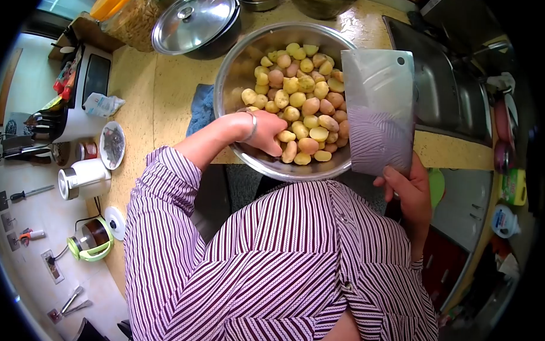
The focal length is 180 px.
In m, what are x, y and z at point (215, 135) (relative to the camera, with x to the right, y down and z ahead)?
(-0.090, -0.056, 0.275)

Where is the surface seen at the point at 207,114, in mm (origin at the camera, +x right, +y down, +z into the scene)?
(-162, -142, 421)

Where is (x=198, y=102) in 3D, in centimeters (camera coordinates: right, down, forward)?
(-19.4, -18.1, 43.1)

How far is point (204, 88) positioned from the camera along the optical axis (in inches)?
17.05

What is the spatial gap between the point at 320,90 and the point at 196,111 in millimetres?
314

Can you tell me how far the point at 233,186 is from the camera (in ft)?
4.113

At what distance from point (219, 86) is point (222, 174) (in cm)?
88.4

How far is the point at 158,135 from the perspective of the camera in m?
0.464

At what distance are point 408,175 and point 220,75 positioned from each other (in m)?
0.380

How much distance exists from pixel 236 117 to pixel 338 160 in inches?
9.17

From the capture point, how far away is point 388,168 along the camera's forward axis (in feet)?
0.766

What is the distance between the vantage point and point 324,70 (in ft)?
1.135

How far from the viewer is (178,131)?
1.504ft

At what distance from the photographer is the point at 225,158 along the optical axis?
1.506 feet

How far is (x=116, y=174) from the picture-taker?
1.615ft

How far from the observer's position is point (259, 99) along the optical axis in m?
0.400
